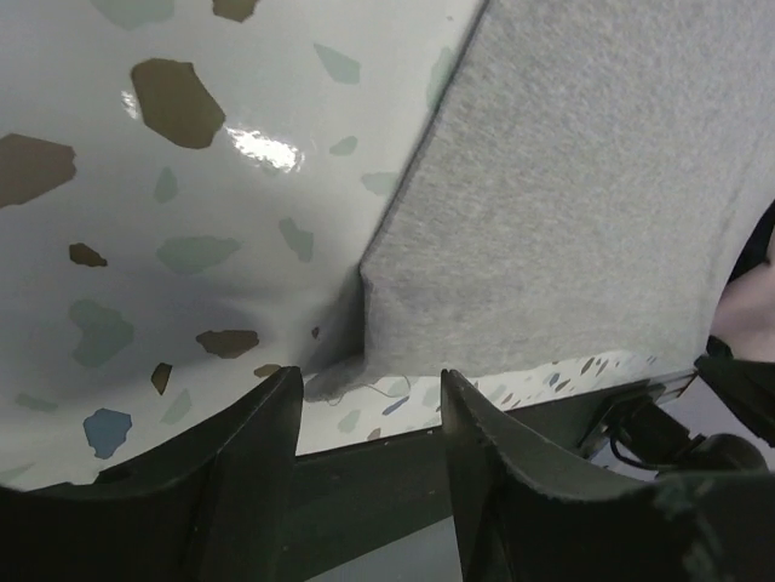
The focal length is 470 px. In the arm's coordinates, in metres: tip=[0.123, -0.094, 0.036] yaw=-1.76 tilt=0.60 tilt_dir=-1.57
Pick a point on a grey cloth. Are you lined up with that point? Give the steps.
Grey cloth: at (587, 188)
Where the gripper would land if lowered straight down: (323, 316)
Gap right in the image ≈ 0.141 m
Gap up in the image ≈ 0.007 m
Image right, in the arm's axes = (cos(yaw), sin(yaw)) = (cos(-1.76), sin(-1.76)) = (-0.188, -0.982)
Image up, in the arm's axes = (-sin(yaw), cos(yaw)) = (0.982, -0.188)
Move = gap right × image right + gap up × image up = 0.141 × (-0.188, -0.982) + 0.007 × (0.982, -0.188) = (-0.020, -0.140) m
Target = tip + move = (0.123, -0.094) + (-0.020, -0.140) = (0.103, -0.234) m
Distance to move = √((-0.020)² + (-0.140)²) = 0.141 m
Lined up (within 0.02 m)? 0.141 ≥ 0.02, so no
